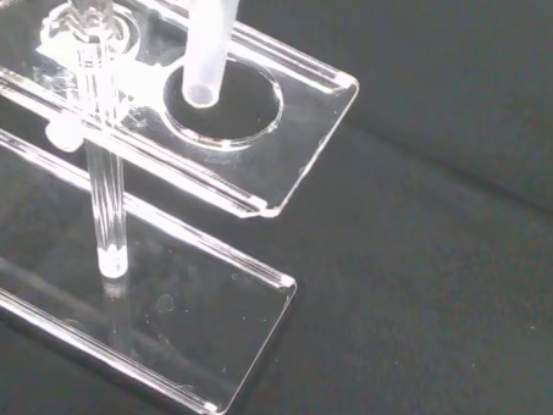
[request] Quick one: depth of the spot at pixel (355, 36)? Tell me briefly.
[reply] 58.5 cm, roughly.
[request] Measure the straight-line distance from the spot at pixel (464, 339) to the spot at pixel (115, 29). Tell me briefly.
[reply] Just about 27.9 cm.
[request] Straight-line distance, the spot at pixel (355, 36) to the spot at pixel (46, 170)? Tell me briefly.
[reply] Looks like 26.0 cm.
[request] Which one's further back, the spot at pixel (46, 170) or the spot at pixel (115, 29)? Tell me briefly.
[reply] Probably the spot at pixel (46, 170).
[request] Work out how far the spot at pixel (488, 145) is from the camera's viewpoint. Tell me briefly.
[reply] About 54.0 cm.
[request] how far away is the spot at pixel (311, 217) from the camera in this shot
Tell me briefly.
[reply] Close to 48.2 cm.
